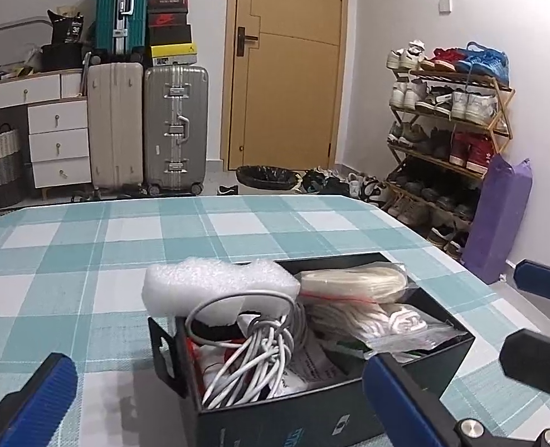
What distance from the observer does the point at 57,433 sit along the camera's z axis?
14.8 centimetres

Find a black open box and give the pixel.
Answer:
[279,435]

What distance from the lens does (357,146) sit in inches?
99.61

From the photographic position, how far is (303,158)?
2645 mm

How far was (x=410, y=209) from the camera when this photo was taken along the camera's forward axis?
1.792 metres

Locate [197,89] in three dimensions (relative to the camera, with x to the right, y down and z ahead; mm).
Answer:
(-386, -717, 1685)

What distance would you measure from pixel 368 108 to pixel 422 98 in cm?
85.0

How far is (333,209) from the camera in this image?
0.594 metres

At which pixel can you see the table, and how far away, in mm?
(45, 276), 300 mm

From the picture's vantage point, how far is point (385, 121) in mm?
2191

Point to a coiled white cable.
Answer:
(257, 359)

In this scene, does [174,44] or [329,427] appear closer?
[329,427]

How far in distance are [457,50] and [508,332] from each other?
149.2 cm

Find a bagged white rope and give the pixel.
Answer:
[379, 320]

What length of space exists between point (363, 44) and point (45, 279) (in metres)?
2.597

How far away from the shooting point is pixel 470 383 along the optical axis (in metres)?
0.240

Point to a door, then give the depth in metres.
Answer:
(287, 36), 2.204 metres

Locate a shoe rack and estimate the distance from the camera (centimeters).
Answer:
(446, 131), 156.8 centimeters

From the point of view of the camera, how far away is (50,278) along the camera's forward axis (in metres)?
0.299

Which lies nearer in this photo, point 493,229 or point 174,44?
point 493,229

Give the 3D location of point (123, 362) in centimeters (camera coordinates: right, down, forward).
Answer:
(-11.0, 10.2, 21.9)

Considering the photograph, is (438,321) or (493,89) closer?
(438,321)

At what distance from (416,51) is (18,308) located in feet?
6.159
